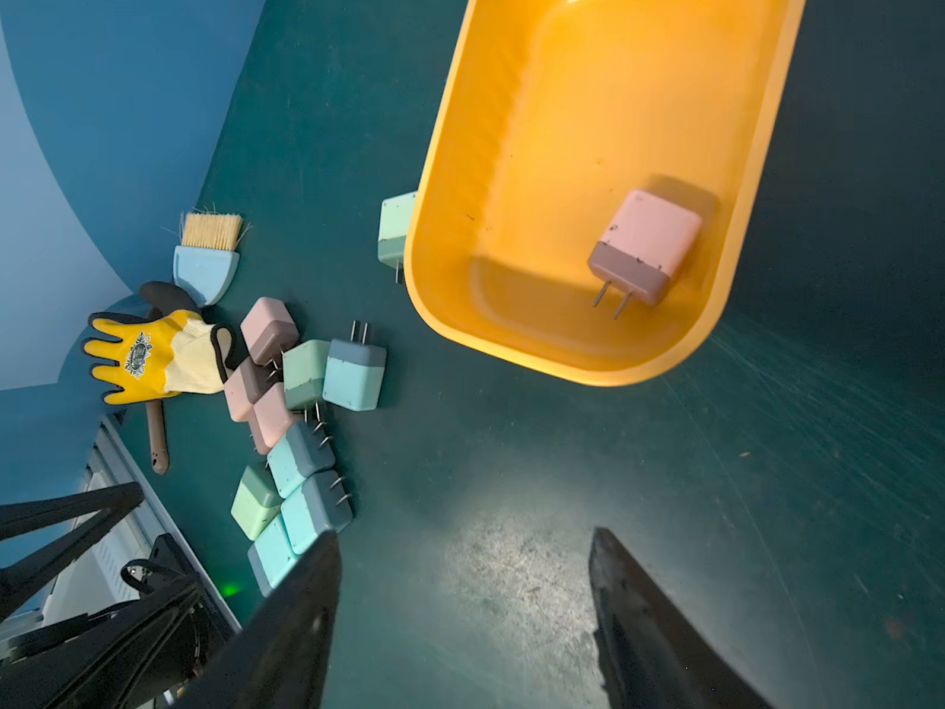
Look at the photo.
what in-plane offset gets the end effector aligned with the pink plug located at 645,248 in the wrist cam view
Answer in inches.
right: 3.6; up: 1.3
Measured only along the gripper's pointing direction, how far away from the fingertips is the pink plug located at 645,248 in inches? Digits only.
5.6
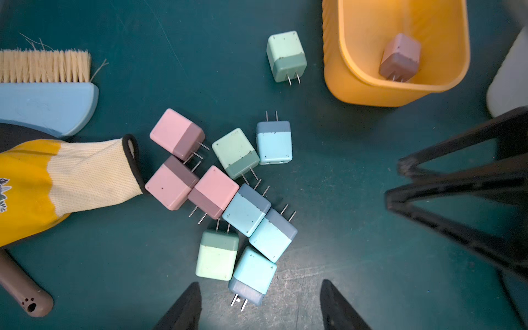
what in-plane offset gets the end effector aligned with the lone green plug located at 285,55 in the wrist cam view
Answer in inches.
right: 1.2; up: 4.2
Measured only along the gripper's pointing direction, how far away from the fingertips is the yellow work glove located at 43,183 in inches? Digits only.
3.7
